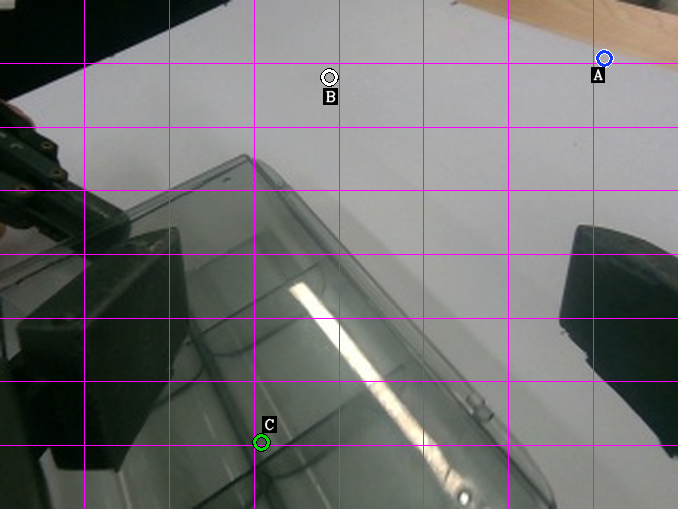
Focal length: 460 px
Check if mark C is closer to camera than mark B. yes
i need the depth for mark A approx. 297 millimeters
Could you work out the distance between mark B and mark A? approx. 186 millimeters
